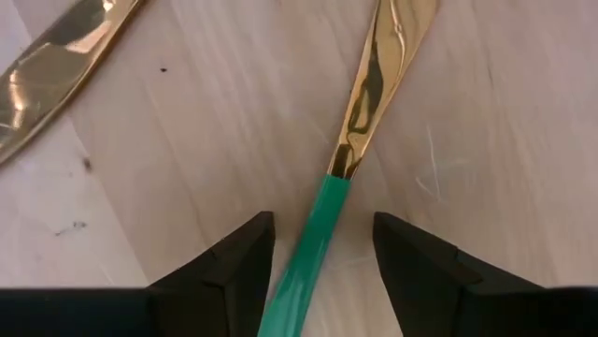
**Suppose the image is mirrored top-to-bottom; is the gold blade @ (42, 80) then positioned higher in it than the green handle @ (283, 318)?
A: no B: yes**
A

**Between the claim that the green handle @ (283, 318) is further left than the gold blade @ (42, 80) and the claim that the gold blade @ (42, 80) is further left than the green handle @ (283, 318), which is mistaken, the second claim or the first claim?
A: the second claim B: the first claim**
B

**Going straight to the green handle @ (283, 318) from the gold blade @ (42, 80), does the wrist move toward the image's left or right side?
A: right B: left**
A

